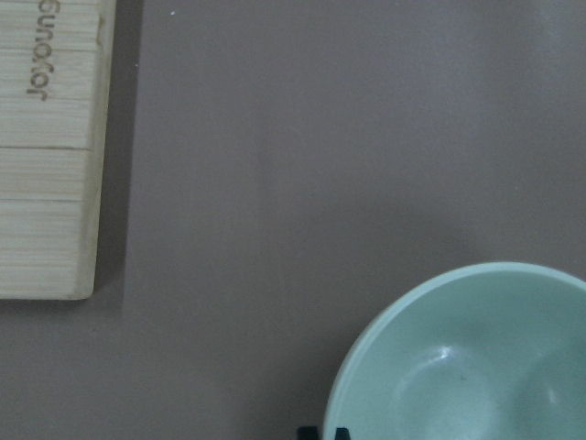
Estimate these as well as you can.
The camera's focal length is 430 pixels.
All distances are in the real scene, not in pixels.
range the point at <469, 426> to the point at <440, 202>:
0.104m
viewer distance to the point at <494, 236>:
0.209m
the point at <381, 212> to the point at <396, 259> dist:
0.024m
the point at <381, 212> depth value:
0.206m
distance camera to the point at <469, 426>:
0.192m
the point at <250, 236> camera range:
0.200m
